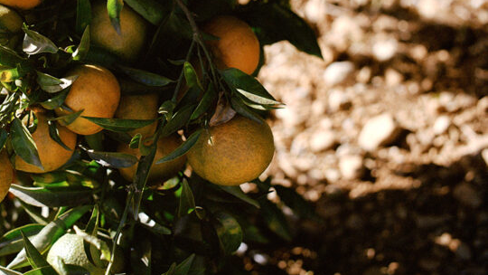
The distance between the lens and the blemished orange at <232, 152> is 850 millimeters.
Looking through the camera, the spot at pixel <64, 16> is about 913 millimeters away.
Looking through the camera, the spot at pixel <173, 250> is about 936 millimeters away.
